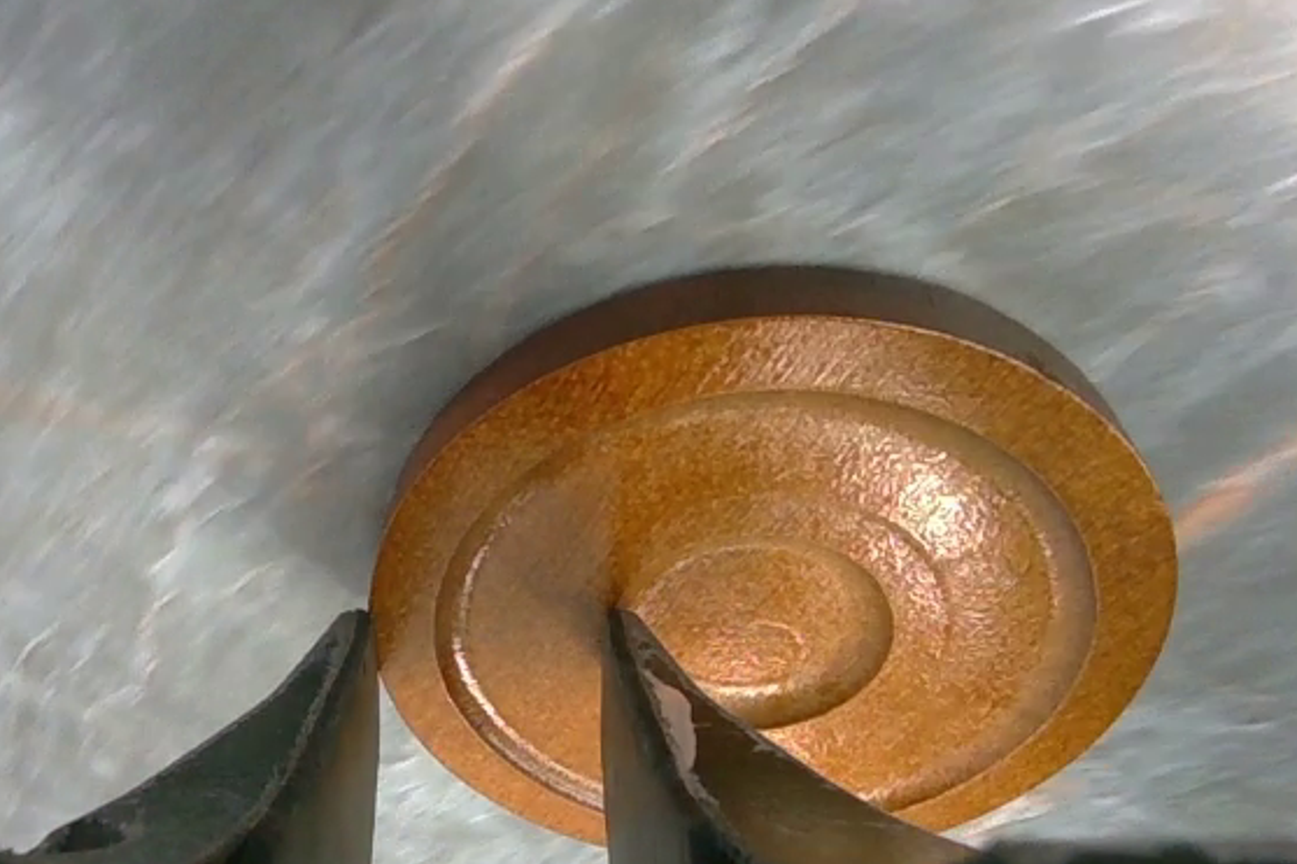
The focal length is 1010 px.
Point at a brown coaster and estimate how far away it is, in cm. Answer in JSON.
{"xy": [788, 457], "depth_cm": 12.8}
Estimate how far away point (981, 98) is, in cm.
10.4
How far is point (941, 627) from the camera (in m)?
0.14
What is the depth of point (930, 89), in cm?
10.4
